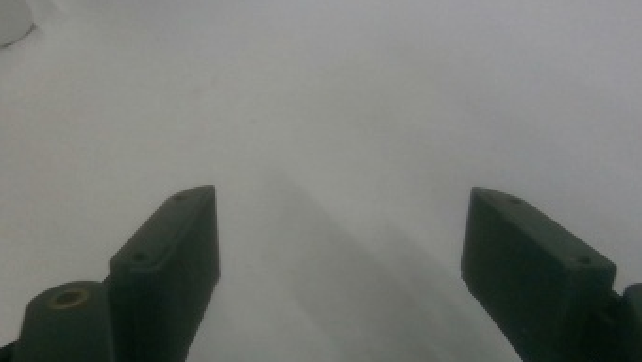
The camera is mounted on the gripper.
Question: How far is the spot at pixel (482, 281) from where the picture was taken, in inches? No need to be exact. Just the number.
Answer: 4

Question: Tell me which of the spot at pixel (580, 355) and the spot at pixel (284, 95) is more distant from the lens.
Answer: spot at pixel (284, 95)

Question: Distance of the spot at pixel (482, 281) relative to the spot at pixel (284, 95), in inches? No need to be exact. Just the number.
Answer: 4

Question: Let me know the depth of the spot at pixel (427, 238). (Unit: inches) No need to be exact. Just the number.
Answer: 5

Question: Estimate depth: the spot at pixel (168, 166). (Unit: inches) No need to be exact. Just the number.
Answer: 6

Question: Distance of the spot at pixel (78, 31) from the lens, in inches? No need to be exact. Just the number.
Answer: 7

